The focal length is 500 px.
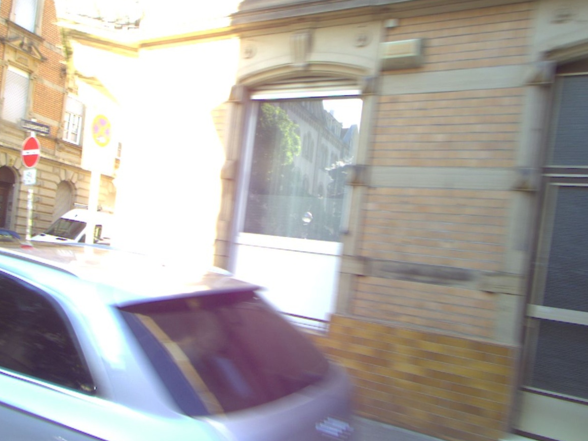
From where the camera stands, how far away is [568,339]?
4.50 m

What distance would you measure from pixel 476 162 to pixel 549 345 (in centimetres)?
166

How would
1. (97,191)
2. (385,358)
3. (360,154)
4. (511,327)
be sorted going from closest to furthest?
(511,327), (385,358), (360,154), (97,191)

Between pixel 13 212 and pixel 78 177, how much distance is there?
3.67 m

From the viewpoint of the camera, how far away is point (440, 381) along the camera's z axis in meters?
4.63

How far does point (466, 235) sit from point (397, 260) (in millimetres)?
639

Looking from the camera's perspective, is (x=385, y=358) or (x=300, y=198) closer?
(x=385, y=358)

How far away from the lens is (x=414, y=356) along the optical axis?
4.73 meters

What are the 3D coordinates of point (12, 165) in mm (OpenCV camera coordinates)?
(-11362, -2197, 19110)

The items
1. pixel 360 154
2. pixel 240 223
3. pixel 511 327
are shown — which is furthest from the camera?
pixel 240 223

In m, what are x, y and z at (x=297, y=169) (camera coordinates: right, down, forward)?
(0.02, -0.59, 6.22)

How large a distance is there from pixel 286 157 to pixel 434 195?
198 centimetres

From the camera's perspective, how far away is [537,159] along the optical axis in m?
4.73

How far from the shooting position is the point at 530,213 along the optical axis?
4.68 m

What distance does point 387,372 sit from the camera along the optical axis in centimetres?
479

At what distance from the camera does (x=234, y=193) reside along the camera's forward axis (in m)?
5.95

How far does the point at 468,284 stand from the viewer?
4720mm

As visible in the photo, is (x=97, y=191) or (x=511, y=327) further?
(x=97, y=191)

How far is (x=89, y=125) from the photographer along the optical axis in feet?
19.7

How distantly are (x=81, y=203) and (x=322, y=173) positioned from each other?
19428 millimetres

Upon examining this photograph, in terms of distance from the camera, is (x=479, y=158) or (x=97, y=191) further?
(x=97, y=191)

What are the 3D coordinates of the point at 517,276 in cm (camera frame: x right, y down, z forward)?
(189, 48, 457)

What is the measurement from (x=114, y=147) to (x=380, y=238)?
11.8 ft
